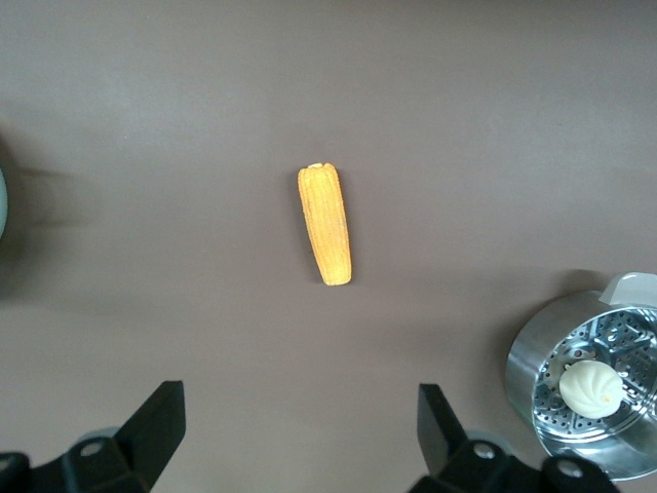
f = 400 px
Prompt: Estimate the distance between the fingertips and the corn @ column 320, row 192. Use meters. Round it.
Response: Approx. 0.34 m

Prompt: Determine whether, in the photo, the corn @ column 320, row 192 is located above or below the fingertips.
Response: Above

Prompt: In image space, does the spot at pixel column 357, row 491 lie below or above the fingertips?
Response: Below

